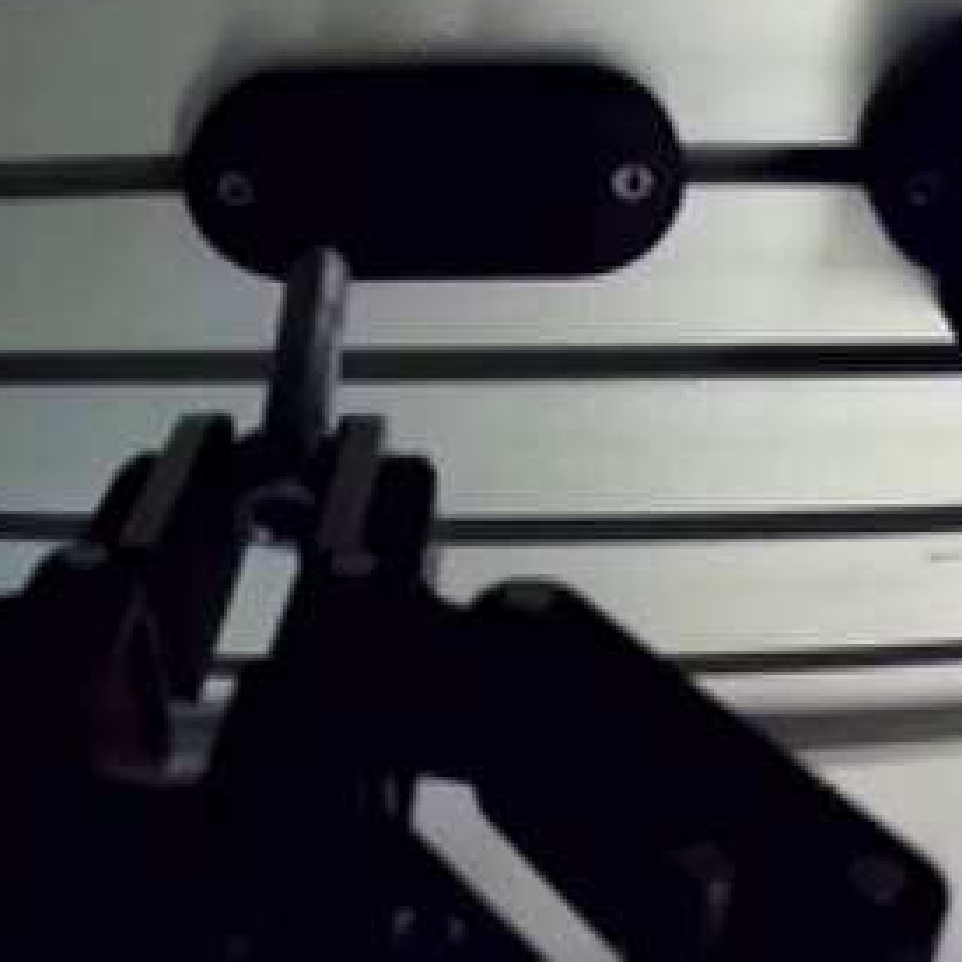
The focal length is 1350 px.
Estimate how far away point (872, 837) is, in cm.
9.7
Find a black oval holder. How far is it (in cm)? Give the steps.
Location: (446, 169)
Endpoints: (187, 169), (683, 169)
Span in pixels = 683 - 187 = 496 px
Real span ≈ 10.2 cm
Depth = focal length * real span / span in pixels = 1350 * 10.2 / 496 = 27.8 cm
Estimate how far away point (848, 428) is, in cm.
32.1
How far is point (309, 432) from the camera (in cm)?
17.6
